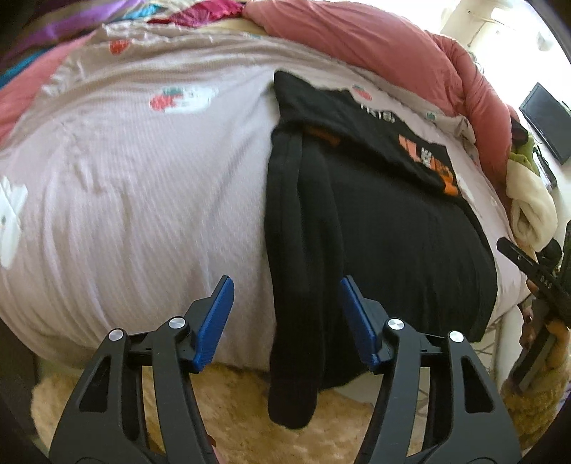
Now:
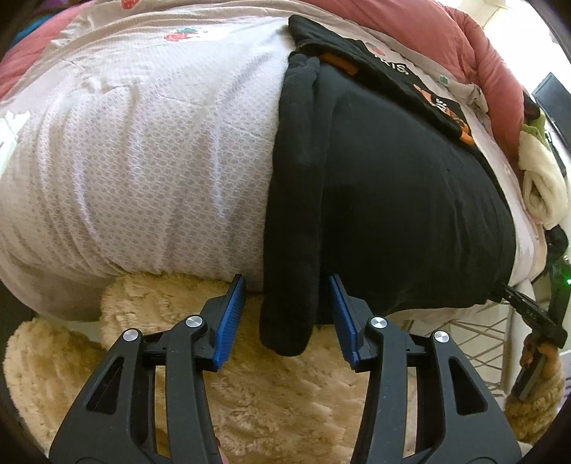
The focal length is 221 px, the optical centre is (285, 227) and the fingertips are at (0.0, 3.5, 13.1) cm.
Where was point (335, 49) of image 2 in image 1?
[317, 123]
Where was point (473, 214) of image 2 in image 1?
[446, 279]
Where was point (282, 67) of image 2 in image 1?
[265, 153]
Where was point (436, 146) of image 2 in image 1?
[416, 217]
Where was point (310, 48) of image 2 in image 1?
[292, 125]
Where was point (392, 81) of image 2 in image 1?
[375, 150]
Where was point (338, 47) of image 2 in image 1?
[321, 117]
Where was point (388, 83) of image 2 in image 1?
[370, 152]
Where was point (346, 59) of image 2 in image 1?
[328, 132]
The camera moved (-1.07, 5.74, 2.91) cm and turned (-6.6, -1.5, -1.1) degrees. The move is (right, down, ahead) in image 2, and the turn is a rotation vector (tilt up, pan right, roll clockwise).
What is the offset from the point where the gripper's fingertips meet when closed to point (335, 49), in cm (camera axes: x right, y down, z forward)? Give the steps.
Same point in image 1: (317, 123)
Lens distortion: too large to triangulate
Depth ≈ 18.2 cm
Right of the camera ≈ 5.6 cm
Down from the camera ≈ -19.9 cm
Offset = (right, down, depth) - fingertips = (5.6, -19.9, 18.2) - (0.0, 3.5, 13.1) = (5.6, -23.4, 5.1) cm
Between the fingers? no
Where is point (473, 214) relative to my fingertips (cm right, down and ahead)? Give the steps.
Same point in image 1: (446, 279)
Lens distortion: too large to triangulate
Depth ≈ 16.9 cm
Right of the camera ≈ 19.8 cm
Down from the camera ≈ -1.4 cm
Offset = (right, down, depth) - fingertips = (19.8, -1.4, 16.9) - (0.0, 3.5, 13.1) = (19.8, -4.9, 3.8) cm
Between the fingers? no
